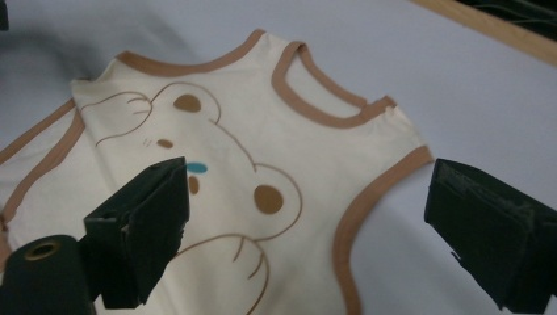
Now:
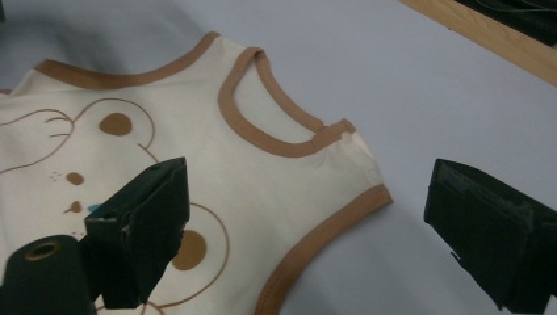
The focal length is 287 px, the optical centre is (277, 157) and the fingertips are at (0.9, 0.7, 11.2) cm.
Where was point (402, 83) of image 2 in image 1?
[429, 68]
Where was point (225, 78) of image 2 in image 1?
[274, 67]
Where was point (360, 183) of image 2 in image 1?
[406, 145]
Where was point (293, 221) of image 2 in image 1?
[353, 177]
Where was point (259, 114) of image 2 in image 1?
[310, 95]
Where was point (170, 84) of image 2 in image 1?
[227, 72]
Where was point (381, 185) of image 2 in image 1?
[425, 146]
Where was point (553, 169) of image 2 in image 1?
out of view
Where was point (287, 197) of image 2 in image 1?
[344, 159]
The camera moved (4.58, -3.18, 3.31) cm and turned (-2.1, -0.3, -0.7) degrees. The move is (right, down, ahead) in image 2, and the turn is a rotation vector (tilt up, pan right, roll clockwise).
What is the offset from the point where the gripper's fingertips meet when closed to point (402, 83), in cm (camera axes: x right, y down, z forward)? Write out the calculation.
Match in image 1: (429, 68)
Lens distortion: small
With the camera's turn undone = (429, 68) rotated by (2.1, 0.3, 0.7) degrees = (434, 58)
Shift in x = 434 − 402 = 32 px
Pixels from centre = 434 − 277 = 157 px
Depth = (focal length × move right − pixels from centre × move ahead) ÷ shift = (287 × 4.58 − 157 × 3.31) ÷ 32 = (1314.46 − 519.67) ÷ 32 = 794.79 ÷ 32 = 24.8 cm
Right of the camera = (x − centre x) × depth ÷ focal length = (402 − 277) × 24.8 ÷ 287 = 10.8 cm
Down from the camera = (y − centre y) × depth ÷ focal length = (83 − 157) × 24.8 ÷ 287 = -6.4 cm
From the fingertips = (right, down, depth) − fingertips = (10.8, -6.4, 24.8) − (0.9, 0.7, 11.2) = (9.9, -7.1, 13.6) cm
If I closed now, would that point be between the fingertips? no
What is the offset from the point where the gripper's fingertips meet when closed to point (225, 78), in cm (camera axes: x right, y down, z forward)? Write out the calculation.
Match in image 1: (274, 67)
Lens distortion: small
With the camera's turn undone = (274, 67) rotated by (2.1, 0.3, 0.7) degrees = (277, 55)
Shift in x = 277 − 225 = 52 px
Pixels from centre = 277 − 277 = 0 px
Depth = (focal length × move right − pixels from centre × move ahead) ÷ shift = (287 × 4.58 − 0 × 3.31) ÷ 52 = (1314.46 − 0) ÷ 52 = 1314.46 ÷ 52 = 25.3 cm
Right of the camera = (x − centre x) × depth ÷ focal length = (225 − 277) × 25.3 ÷ 287 = -4.6 cm
Down from the camera = (y − centre y) × depth ÷ focal length = (78 − 157) × 25.3 ÷ 287 = -7.0 cm
From the fingertips = (right, down, depth) − fingertips = (-4.6, -7.0, 25.3) − (0.9, 0.7, 11.2) = (-5.5, -7.7, 14.1) cm
If I closed now, would that point be between the fingertips? no
